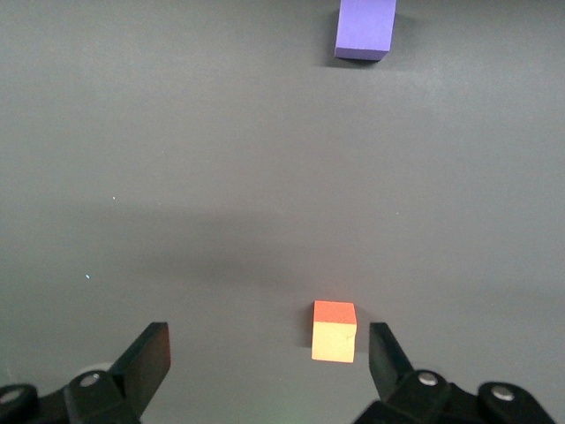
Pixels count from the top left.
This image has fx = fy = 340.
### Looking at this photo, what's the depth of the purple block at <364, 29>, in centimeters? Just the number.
38.0

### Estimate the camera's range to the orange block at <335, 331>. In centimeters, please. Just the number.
46.8

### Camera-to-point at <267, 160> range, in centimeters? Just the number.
48.7

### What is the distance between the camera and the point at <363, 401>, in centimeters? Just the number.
56.7

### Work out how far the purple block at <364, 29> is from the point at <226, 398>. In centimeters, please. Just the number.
60.4

